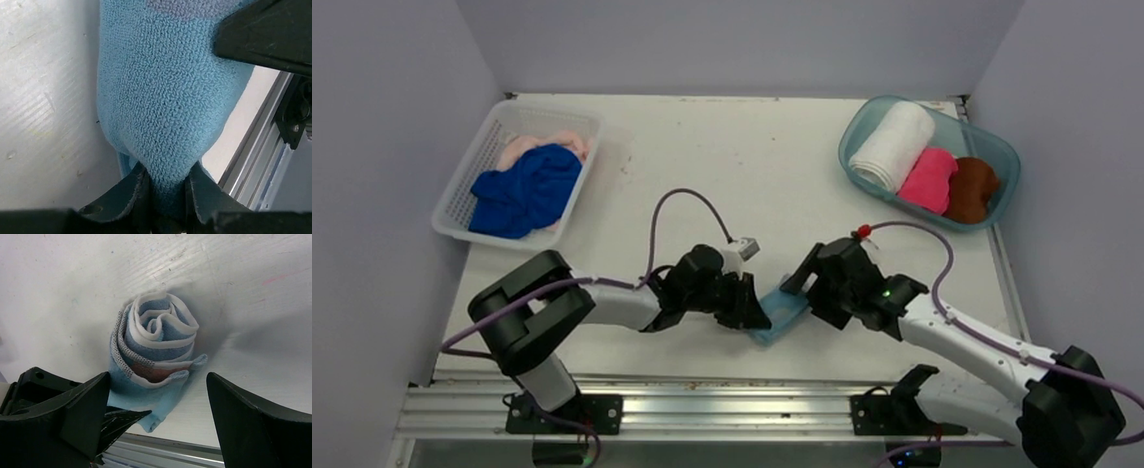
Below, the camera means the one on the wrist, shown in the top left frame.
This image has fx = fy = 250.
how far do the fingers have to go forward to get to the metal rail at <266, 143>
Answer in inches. 3.6 in
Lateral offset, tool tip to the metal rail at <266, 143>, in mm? Right: 104 mm
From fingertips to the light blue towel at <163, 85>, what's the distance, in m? 0.058 m
